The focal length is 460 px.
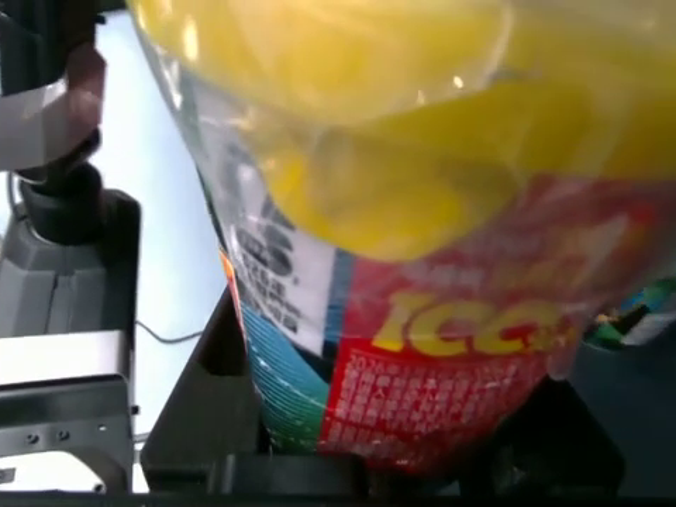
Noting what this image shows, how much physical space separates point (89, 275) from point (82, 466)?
0.589 ft

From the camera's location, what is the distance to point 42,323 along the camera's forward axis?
41.8cm

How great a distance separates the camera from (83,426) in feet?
1.297

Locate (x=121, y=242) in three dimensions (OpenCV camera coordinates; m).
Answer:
(-0.235, -0.011, 0.490)

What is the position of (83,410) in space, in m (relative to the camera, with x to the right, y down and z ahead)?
(-0.226, 0.139, 0.398)

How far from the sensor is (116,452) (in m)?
0.393

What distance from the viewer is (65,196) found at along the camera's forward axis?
438 mm

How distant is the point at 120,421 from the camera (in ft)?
1.337

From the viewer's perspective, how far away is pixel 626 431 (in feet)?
0.850

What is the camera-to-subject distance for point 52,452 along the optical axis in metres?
0.372

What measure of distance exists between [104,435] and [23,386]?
0.081 m

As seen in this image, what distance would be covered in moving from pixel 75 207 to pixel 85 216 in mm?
14

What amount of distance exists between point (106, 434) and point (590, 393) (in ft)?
1.244

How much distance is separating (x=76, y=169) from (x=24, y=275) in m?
0.118

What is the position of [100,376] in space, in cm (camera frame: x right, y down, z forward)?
(-21.2, 11.0, 40.1)

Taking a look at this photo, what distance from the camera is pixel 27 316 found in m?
0.420

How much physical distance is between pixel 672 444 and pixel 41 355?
466 mm

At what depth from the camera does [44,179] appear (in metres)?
0.409
